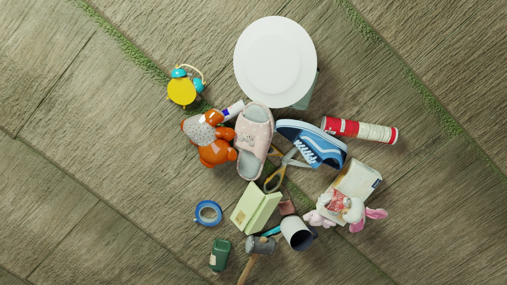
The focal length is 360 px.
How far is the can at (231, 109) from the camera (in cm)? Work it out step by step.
Edge pixels: (242, 99), (220, 123)
Actual span parallel to the image plane ≈ 9.5 cm
Span in the image = sqrt((242 - 220)^2 + (123 - 99)^2) = 33 px
Depth = focal length * actual span / span in the image = 360 * 9.5 / 33 = 103.6 cm
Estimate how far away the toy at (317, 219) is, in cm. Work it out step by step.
Edge pixels: (302, 216), (336, 224)
Actual span parallel to the image plane ≈ 11.5 cm
Span in the image = sqrt((336 - 302)^2 + (224 - 216)^2) = 35 px
Depth = focal length * actual span / span in the image = 360 * 11.5 / 35 = 118.3 cm
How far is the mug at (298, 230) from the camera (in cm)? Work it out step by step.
Edge pixels: (283, 218), (308, 247)
Actual span parallel to the image plane ≈ 12.6 cm
Span in the image = sqrt((308 - 283)^2 + (247 - 218)^2) = 38 px
Depth = focal length * actual span / span in the image = 360 * 12.6 / 38 = 119.4 cm
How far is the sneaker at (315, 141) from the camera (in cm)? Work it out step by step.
Edge pixels: (275, 123), (343, 163)
Actual span parallel to the image plane ≈ 23.0 cm
Span in the image = sqrt((343 - 275)^2 + (163 - 123)^2) = 79 px
Depth = focal length * actual span / span in the image = 360 * 23.0 / 79 = 104.8 cm
